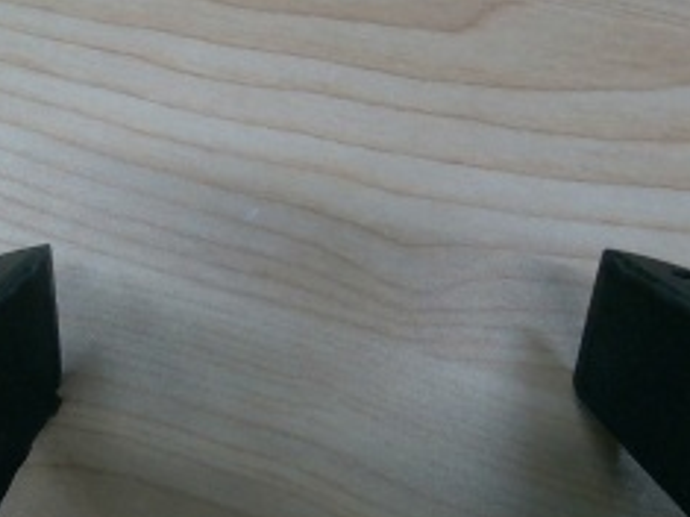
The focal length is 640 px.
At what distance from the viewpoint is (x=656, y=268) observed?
8.5 centimetres

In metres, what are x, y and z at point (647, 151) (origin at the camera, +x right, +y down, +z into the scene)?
(0.057, -0.020, 0.130)

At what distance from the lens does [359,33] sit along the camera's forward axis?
5.40 inches

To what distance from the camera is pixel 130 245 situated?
0.357ft

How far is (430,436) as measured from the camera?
100 mm

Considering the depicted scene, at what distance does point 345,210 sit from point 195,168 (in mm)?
29

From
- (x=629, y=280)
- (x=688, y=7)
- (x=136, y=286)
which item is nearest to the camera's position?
(x=629, y=280)

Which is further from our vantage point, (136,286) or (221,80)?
(221,80)

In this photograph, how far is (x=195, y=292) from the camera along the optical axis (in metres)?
0.106

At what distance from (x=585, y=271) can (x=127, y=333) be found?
7.9 centimetres

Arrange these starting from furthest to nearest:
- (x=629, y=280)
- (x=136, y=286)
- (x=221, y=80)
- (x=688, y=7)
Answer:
(x=688, y=7), (x=221, y=80), (x=136, y=286), (x=629, y=280)

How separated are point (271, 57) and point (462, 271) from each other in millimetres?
59

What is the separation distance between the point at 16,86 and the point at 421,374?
0.097 m

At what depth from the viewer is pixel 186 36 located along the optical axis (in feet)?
0.433

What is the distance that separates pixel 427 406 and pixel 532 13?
0.301 feet

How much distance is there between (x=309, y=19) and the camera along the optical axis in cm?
13.8

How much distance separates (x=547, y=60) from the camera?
0.455ft

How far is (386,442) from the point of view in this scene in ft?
0.325

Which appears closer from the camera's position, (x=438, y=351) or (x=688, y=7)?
(x=438, y=351)

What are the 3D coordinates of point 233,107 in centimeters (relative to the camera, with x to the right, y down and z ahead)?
(-2.2, -3.0, 12.4)

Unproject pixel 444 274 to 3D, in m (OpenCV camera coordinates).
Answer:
(0.017, 0.003, 0.113)

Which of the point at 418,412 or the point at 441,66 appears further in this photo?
the point at 441,66

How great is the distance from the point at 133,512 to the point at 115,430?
1.2 centimetres
